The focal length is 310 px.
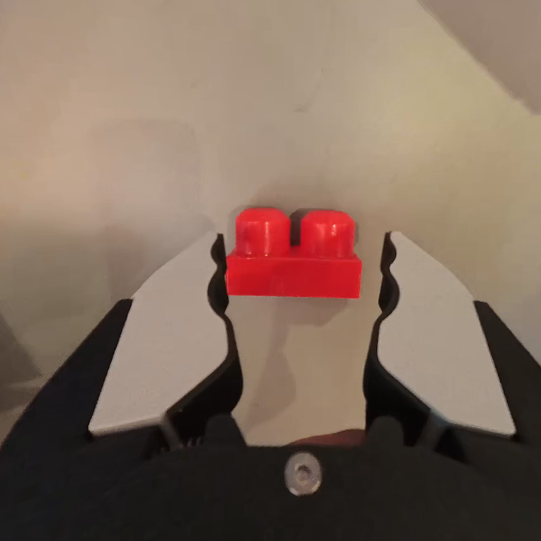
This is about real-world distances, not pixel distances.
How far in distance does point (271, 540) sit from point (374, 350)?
4.2 cm

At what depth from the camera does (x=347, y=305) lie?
0.186m

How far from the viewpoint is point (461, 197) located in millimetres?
154

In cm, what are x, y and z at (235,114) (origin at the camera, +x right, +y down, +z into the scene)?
(-1.5, -7.5, 14.9)

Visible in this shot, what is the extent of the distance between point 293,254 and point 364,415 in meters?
0.144

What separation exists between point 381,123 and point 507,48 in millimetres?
63

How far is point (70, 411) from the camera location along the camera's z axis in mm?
68

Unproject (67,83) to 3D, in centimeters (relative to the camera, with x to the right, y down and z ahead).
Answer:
(-9.1, -8.6, 15.1)

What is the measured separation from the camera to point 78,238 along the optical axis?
0.183m

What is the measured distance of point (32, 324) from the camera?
209 mm

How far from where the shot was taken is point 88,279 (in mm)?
192

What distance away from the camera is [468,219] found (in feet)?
0.518

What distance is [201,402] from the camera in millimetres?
69

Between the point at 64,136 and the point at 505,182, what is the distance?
0.729ft

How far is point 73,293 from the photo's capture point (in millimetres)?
197

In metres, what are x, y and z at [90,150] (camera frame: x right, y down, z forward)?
(-0.086, -0.060, 0.163)
